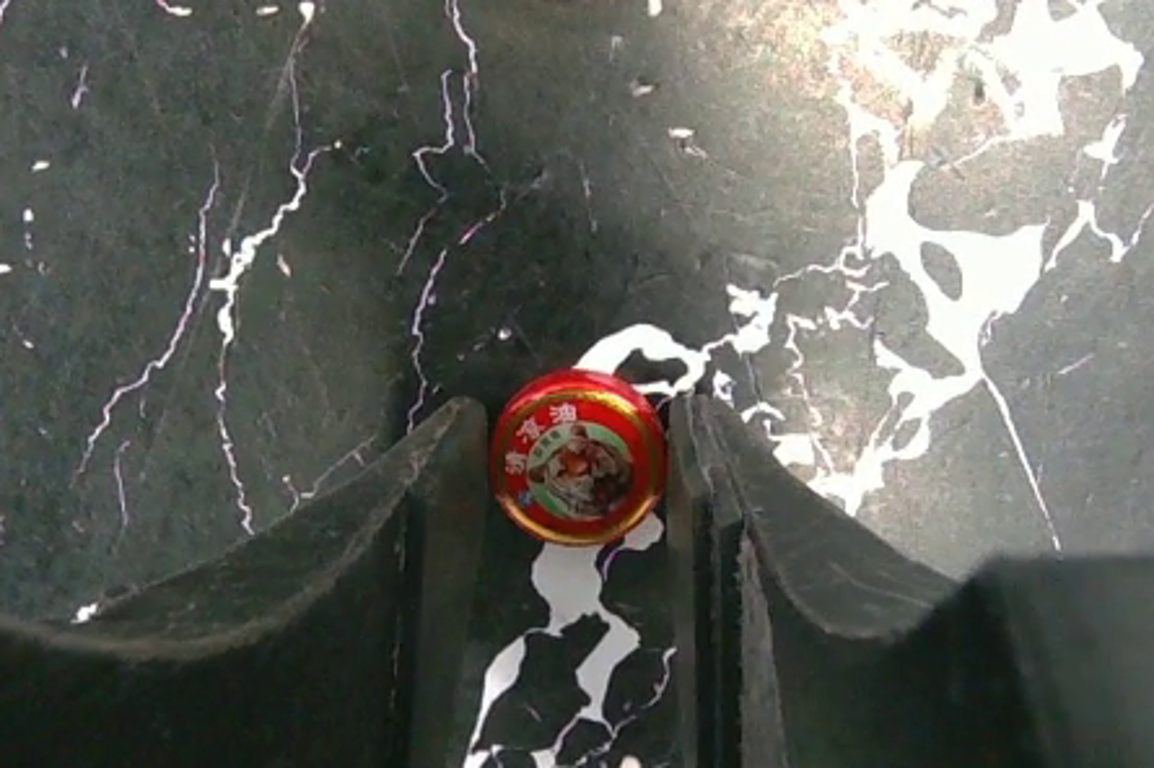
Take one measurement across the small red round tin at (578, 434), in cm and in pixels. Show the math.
Physical size ~ 2.5 cm
Opposite edges: (578, 372), (578, 543)
Size in pixels = 543 - 372 = 171 px
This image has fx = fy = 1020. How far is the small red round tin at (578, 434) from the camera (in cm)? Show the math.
Depth = focal length * physical size / size in pixels = 1020 * 2.5 / 171 = 14.9 cm
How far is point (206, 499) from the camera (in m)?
0.155
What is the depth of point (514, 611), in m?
0.160
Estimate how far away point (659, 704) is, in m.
0.163
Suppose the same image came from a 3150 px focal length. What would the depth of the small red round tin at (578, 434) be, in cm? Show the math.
Depth = focal length * physical size / size in pixels = 3150 * 2.5 / 171 = 46.1 cm
